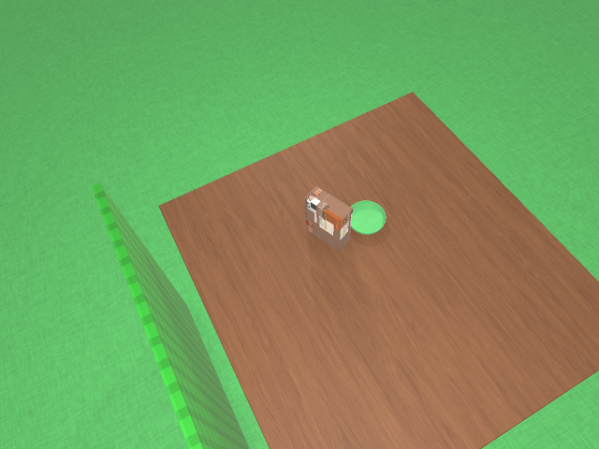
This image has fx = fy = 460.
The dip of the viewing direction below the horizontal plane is 59 deg.
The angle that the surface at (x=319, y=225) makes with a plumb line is 0 deg.
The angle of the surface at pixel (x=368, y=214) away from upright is 90 deg.
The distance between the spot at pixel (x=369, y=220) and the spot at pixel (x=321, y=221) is 14.8 cm.
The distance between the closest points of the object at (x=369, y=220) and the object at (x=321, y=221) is 1.9 cm.
